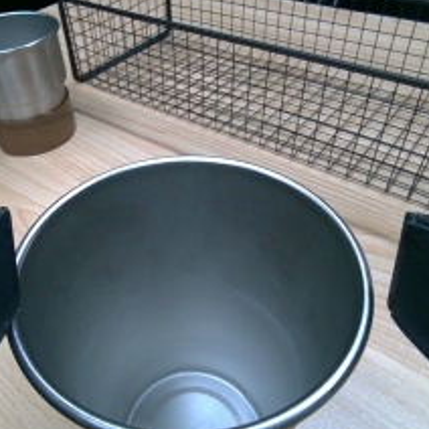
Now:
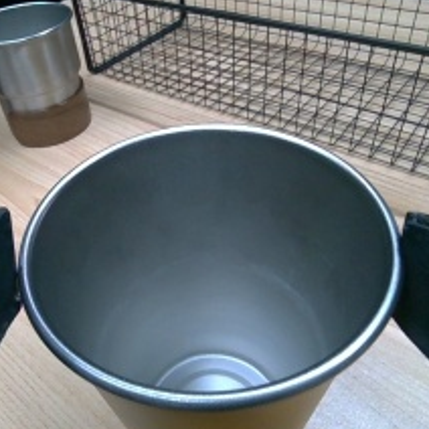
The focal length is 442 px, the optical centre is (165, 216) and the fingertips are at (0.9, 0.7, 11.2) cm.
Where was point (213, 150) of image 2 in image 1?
[203, 182]
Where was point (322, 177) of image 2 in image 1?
[304, 214]
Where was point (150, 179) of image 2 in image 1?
[141, 206]
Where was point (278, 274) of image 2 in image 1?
[261, 302]
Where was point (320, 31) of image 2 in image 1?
[302, 54]
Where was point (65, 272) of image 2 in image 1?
[52, 291]
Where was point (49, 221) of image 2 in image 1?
[39, 243]
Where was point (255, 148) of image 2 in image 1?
[243, 182]
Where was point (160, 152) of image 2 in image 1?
[152, 181]
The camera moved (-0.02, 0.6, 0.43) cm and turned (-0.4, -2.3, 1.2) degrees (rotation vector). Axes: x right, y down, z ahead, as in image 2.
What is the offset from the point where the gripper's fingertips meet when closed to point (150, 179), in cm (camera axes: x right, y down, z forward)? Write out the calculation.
Same point in image 1: (141, 206)
Lens distortion: small
Without the rotation = (141, 206) rotated by (0.4, 2.3, -1.2) degrees = (159, 203)
Shift in y = 203 - 179 = 24 px
Pixels from centre = 203 - 216 = -13 px
Depth = (focal length * move down - pixels from centre * move ahead) / shift = (442 * 0.6 - (-13) * 0.43) / 24 = (265.2 - (-5.59)) / 24 = 270.79 / 24 = 11.3 cm
Right of the camera = (x - centre x) * depth / focal length = (150 - 165) * 11.3 / 442 = -0.4 cm
Down from the camera = (y - centre y) * depth / focal length = (179 - 216) * 11.3 / 442 = -0.9 cm
From the fingertips = (right, down, depth) - fingertips = (-0.4, -0.9, 11.3) - (0.9, 0.7, 11.2) = (-1.3, -1.6, 0.1) cm
Between the fingers? maybe
